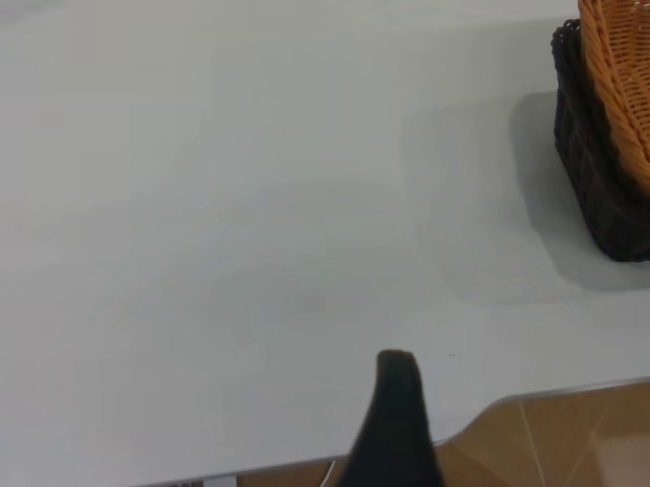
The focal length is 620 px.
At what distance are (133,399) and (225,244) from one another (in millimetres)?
144

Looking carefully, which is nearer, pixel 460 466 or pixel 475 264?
pixel 475 264

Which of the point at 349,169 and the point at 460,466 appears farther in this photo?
the point at 460,466

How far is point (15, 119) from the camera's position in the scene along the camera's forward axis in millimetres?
588

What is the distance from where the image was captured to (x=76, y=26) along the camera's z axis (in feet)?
2.102

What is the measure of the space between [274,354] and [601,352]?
254mm

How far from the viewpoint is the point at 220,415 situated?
46.5 cm

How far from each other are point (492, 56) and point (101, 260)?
0.418 metres

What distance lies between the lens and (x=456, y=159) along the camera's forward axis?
56.8cm

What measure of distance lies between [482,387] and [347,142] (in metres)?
0.249

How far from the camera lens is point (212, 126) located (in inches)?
23.03

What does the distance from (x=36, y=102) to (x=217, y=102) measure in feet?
0.563

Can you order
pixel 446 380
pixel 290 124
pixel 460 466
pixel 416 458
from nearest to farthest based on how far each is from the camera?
pixel 416 458 < pixel 446 380 < pixel 290 124 < pixel 460 466

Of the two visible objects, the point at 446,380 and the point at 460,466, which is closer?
the point at 446,380

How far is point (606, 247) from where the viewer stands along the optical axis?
19.87 inches

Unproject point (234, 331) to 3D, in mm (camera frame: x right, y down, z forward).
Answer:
(-78, 64, 495)

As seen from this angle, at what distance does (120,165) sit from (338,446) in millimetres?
314

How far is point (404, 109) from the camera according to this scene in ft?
1.948

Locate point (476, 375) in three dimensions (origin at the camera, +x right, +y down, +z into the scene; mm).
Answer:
(111, 96, 479)

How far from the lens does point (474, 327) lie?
1.627 ft

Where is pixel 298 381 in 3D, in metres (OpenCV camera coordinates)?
(-0.026, 0.101, 0.476)

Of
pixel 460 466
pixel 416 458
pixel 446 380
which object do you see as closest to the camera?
pixel 416 458

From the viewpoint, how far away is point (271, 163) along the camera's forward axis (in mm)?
566
